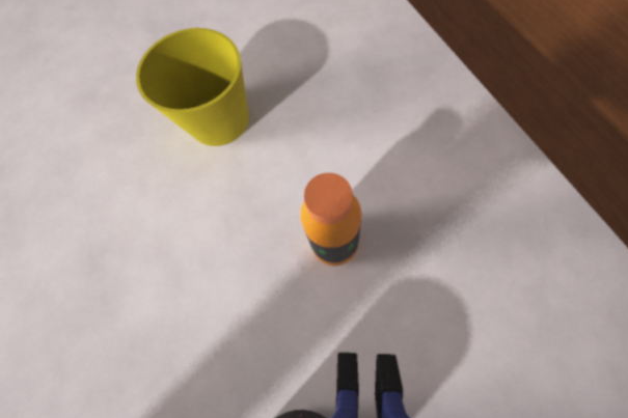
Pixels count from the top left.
The along-axis distance from the fingertips to the cup at pixel <195, 82> works out to 27 centimeters.
The gap from the gripper tips to the bottle at pixel <331, 219> is around 10 centimeters.
Aligning the TCP with the cup at pixel <195, 82> requires a shift to the left.
